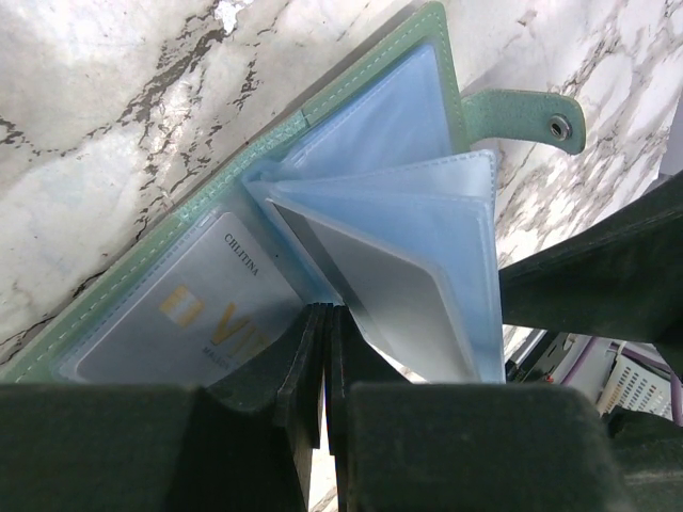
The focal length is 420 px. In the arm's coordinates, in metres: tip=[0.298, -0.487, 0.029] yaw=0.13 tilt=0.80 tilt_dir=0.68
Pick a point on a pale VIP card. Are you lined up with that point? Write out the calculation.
Pale VIP card: pixel (221, 304)
Where the gripper would land if it went straight down: (309, 302)
Error right in the image ≈ -0.037 m
Error up in the image ≈ 0.020 m
Image right, in the arm's axes = (cos(yaw), sin(yaw)) = (cos(0.13), sin(0.13)) = (0.992, 0.130)
Image up, in the arm's axes = (-sin(yaw), cos(yaw)) = (-0.130, 0.992)
Move = error right · image right + error up · image up = -0.037 · (0.992, 0.130) + 0.020 · (-0.130, 0.992) = (-0.039, 0.015) m
Target = tip + move = (0.298, -0.487) + (-0.039, 0.015) = (0.259, -0.472) m
Distance to move = √((-0.039)² + 0.015²) = 0.042 m
Lined up (within 0.02 m)? 0.042 ≥ 0.02, so no
